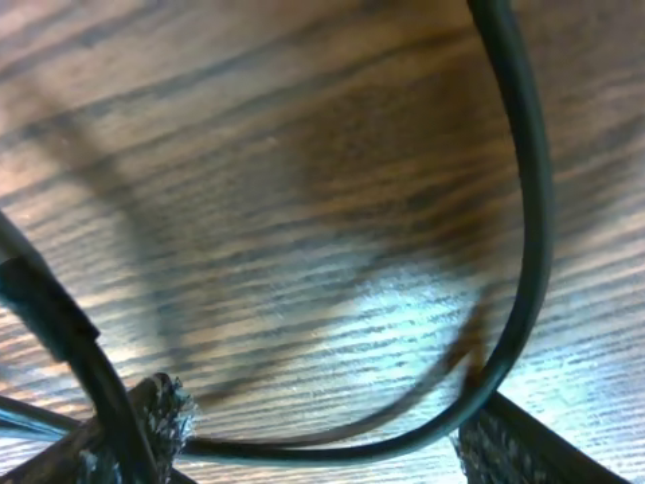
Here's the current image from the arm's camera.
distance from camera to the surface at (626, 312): 8 cm
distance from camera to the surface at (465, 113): 7 cm
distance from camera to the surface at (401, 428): 11 cm
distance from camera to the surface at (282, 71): 7 cm
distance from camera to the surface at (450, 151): 7 cm
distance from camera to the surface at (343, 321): 9 cm
